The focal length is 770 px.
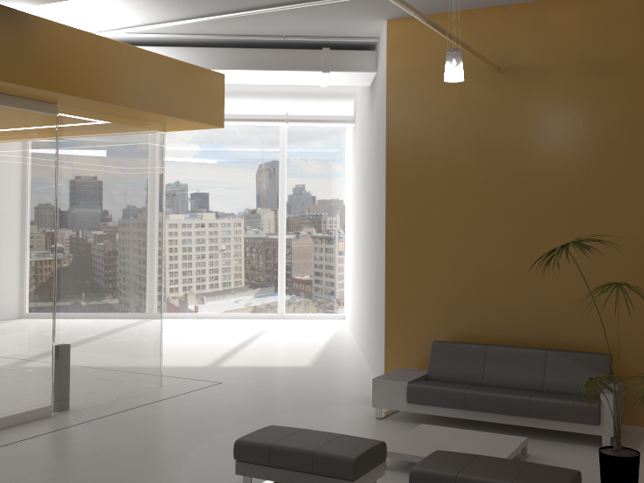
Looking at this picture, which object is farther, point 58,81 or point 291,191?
point 291,191

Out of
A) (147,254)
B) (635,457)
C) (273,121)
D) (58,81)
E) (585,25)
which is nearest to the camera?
(635,457)

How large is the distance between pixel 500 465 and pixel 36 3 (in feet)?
18.5

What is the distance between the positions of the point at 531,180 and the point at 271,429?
4.11 m

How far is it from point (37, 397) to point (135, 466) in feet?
6.89

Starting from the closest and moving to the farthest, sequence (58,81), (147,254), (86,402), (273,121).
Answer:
(58,81) < (86,402) < (147,254) < (273,121)

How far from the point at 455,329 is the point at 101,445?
3.99 m

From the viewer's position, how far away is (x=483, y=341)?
8.67 metres

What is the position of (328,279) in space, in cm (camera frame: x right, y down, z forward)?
(14, 85, 1731)

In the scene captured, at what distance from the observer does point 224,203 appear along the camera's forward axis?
17.2m

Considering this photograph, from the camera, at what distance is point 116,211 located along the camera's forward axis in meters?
9.01

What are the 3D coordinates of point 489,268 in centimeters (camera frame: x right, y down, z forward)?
(187, 30, 862)

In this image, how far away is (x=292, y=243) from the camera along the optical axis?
17268 mm

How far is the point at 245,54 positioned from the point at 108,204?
113 inches

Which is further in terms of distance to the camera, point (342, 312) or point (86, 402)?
point (342, 312)

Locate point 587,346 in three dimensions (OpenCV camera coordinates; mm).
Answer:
(2790, 1100, 8137)

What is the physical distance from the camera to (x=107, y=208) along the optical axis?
8.89 m

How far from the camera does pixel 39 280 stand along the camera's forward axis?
808 cm

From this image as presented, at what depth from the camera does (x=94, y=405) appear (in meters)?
8.74

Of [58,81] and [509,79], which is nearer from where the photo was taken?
[58,81]

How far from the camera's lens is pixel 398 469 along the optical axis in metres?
6.47

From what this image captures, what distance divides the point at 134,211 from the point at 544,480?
19.7 ft

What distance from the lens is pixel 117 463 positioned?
21.7 feet
